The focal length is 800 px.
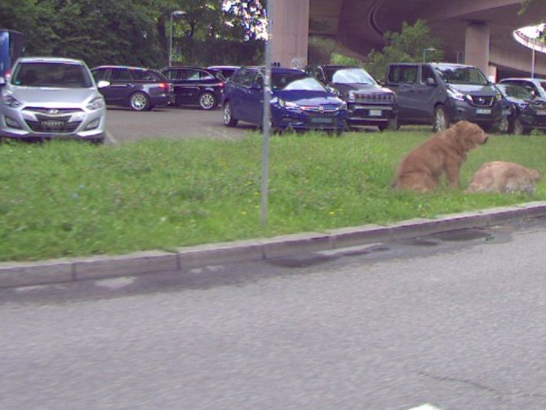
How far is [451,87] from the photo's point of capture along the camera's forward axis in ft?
80.1

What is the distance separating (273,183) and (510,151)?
219 inches

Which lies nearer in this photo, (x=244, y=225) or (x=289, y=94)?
(x=244, y=225)

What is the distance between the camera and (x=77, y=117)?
12.8 metres

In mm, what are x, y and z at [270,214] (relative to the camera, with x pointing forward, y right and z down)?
(9070, -28, 92)

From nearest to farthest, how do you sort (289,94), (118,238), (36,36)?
(118,238) < (289,94) < (36,36)

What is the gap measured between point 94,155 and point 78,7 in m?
30.7

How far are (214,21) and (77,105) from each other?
47454mm

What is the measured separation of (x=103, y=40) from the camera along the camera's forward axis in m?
39.5

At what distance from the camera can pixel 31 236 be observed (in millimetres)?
7132

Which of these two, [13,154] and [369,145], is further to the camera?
[369,145]

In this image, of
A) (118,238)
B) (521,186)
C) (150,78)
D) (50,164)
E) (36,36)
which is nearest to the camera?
(118,238)

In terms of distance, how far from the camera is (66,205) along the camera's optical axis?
25.9ft

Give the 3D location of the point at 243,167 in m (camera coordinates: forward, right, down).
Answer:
(10.59, -0.39, -0.48)

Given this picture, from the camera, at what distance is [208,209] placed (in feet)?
29.5

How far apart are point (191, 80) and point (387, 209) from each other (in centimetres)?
2013

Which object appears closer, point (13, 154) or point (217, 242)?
point (217, 242)

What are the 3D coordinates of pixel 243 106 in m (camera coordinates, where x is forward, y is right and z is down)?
(18.73, -0.71, -2.22)

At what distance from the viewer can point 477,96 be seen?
24418 millimetres

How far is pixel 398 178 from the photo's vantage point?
1167 cm

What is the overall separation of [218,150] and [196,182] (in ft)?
7.22

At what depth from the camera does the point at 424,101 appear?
83.5 ft

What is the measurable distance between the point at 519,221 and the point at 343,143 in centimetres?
443
